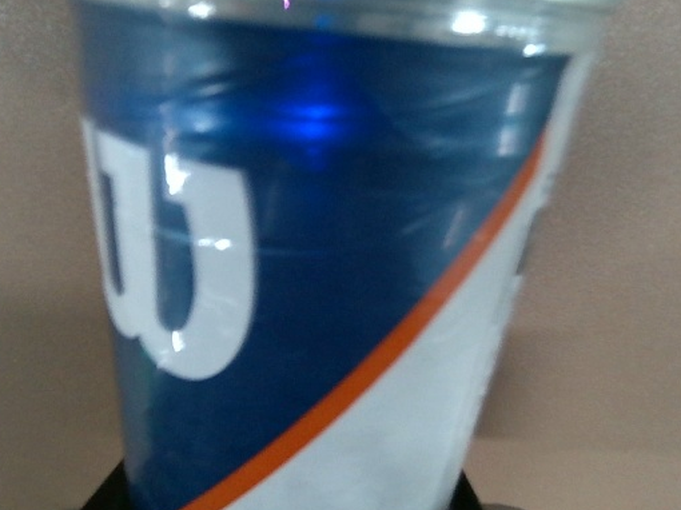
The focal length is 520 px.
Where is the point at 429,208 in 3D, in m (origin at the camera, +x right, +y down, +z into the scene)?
(0.015, -0.008, 0.089)

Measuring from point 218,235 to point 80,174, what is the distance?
5.6 centimetres

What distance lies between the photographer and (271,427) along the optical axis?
0.09m

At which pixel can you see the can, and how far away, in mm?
(295,218), 85 mm

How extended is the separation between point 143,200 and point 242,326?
0.03m

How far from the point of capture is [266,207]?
0.277 ft

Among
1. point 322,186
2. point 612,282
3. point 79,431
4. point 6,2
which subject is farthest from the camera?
point 79,431

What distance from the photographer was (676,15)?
0.10 metres

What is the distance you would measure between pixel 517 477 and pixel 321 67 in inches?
5.35

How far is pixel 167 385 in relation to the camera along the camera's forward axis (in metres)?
0.09

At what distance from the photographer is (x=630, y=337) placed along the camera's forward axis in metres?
0.13

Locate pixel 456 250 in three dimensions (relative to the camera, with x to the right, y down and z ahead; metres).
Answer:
(0.021, -0.001, 0.093)

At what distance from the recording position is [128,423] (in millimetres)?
108

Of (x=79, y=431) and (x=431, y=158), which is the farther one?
(x=79, y=431)

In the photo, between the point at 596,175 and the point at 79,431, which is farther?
the point at 79,431

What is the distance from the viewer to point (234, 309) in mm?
87

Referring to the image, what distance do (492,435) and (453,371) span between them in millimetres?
62

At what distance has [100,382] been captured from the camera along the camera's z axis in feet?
0.49
